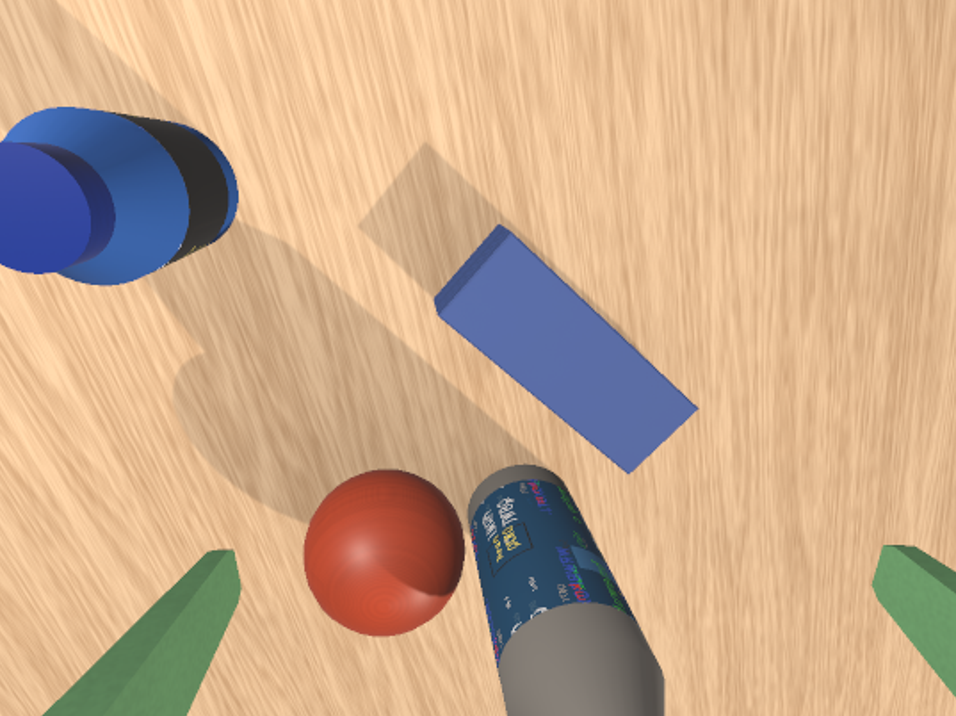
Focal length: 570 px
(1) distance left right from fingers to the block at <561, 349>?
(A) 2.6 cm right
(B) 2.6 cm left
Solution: A
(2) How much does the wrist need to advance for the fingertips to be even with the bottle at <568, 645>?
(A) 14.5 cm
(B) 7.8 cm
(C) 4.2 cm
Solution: B
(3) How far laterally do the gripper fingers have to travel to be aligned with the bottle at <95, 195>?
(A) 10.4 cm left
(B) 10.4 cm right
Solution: A
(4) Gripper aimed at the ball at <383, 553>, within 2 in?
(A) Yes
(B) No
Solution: B
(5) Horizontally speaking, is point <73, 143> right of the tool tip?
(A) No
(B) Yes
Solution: A
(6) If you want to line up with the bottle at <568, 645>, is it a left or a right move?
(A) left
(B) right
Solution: B
